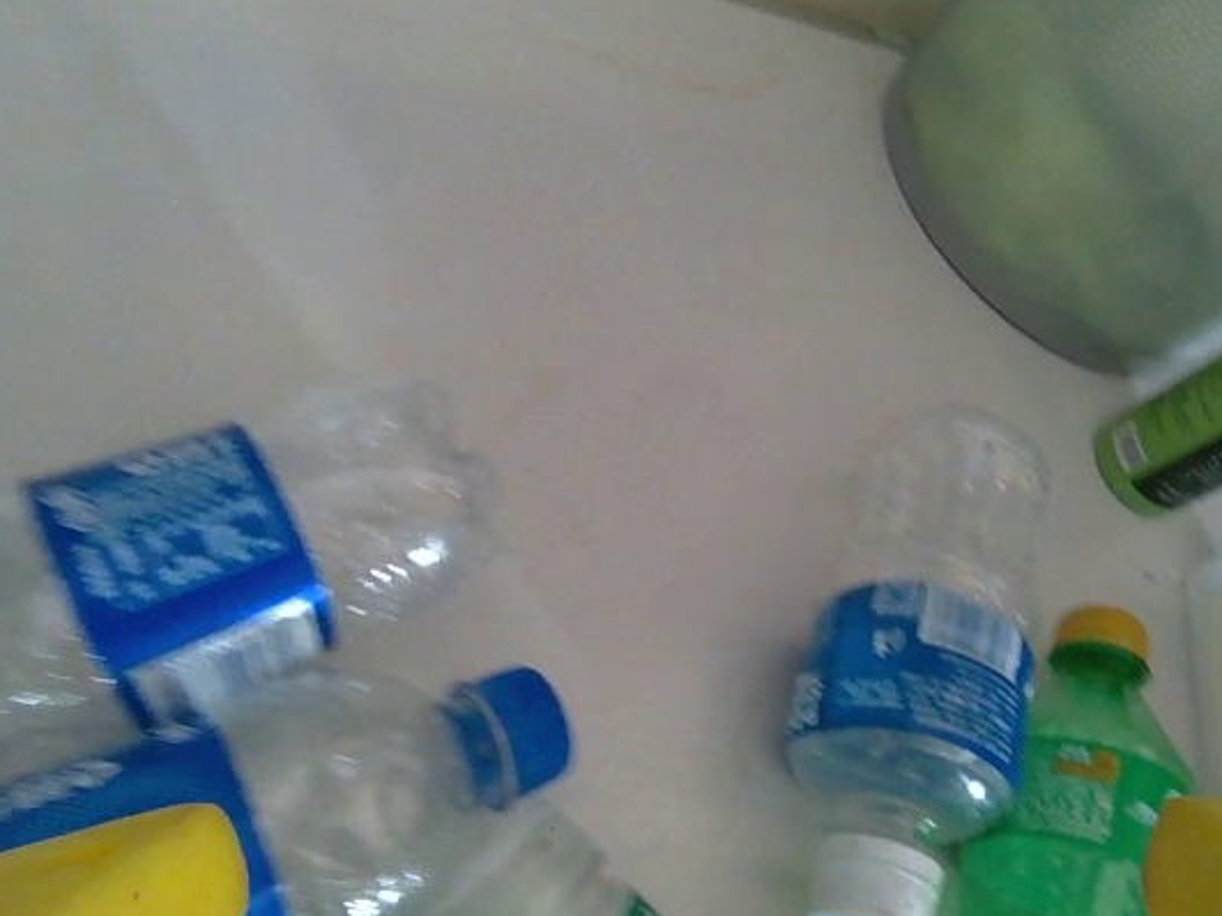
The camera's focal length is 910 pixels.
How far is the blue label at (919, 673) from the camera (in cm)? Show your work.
Physical size ≈ 5.8 cm
Opposite edges: (812, 649), (1028, 698)
Size in pixels = √((1028 − 812)² + (698 − 649)²) = 221 px
Depth = focal length × physical size / size in pixels = 910 × 5.8 / 221 = 23.9 cm
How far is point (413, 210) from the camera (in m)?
0.297
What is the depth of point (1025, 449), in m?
0.285
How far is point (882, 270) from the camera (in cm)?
39.2
